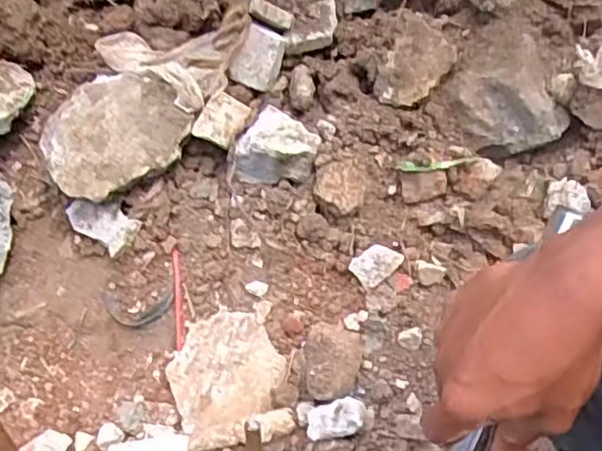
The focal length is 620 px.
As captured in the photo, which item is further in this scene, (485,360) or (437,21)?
(437,21)

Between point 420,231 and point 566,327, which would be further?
point 420,231

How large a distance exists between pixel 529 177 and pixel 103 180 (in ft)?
1.844

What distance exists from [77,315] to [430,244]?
0.497m

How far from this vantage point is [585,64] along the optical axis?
787 mm

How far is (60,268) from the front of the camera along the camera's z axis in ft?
2.916

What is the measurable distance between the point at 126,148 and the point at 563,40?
584mm

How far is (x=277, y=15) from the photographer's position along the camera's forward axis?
0.895 m

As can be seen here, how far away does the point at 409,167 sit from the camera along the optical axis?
826 mm

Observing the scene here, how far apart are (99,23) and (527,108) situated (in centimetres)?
61.3

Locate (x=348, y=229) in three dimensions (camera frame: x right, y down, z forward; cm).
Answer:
(6.7, 0.5, 86.9)

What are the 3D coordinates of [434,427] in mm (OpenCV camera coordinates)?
(82, 124, 382)

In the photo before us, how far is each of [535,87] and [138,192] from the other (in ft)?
1.783

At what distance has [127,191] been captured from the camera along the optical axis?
85.5 cm

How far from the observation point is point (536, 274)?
1.130 feet

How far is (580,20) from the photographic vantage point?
0.796 meters

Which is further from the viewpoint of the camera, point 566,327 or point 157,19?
point 157,19

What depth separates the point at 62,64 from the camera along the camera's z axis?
0.890m

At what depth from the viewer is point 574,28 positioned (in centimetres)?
80.0

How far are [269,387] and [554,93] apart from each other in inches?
20.71

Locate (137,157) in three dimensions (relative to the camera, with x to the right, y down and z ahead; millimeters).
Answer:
(-217, -90, 824)
